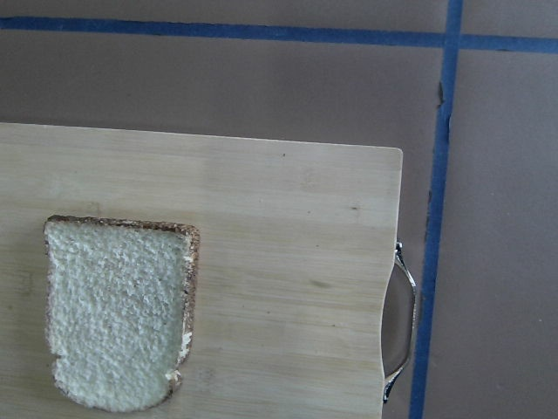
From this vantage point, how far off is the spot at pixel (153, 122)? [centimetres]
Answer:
The spot at pixel (153, 122) has a depth from the camera of 30.6 cm.
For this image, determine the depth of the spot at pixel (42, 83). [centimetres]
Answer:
The spot at pixel (42, 83) has a depth from the camera of 31.2 cm.
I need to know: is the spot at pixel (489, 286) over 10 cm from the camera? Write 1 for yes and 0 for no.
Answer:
1
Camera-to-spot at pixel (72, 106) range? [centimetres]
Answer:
In camera coordinates, the spot at pixel (72, 106) has a depth of 31.1 cm.
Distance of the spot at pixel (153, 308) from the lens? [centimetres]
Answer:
The picture puts the spot at pixel (153, 308) at a depth of 29.2 cm.
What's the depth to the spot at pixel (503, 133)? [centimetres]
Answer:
The distance from the camera to the spot at pixel (503, 133) is 28.7 cm.
